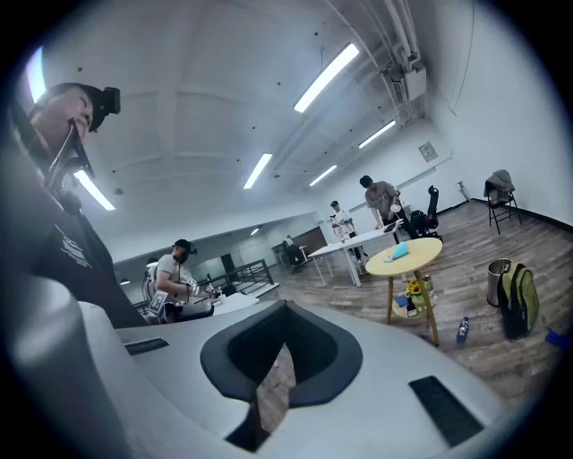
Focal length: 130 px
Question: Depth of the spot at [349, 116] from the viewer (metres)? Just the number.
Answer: 3.04

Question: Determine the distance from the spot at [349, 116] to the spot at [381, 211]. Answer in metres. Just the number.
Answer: 3.02

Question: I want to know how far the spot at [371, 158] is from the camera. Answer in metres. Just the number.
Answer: 4.68

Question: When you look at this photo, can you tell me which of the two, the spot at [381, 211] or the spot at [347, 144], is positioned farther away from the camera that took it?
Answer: spot at [347, 144]

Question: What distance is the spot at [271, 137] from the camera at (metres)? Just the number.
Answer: 3.34

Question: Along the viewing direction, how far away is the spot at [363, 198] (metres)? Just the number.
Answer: 5.30

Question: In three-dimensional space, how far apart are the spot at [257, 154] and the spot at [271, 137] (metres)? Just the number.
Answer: 0.72

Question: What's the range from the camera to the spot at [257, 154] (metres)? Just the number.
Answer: 3.81

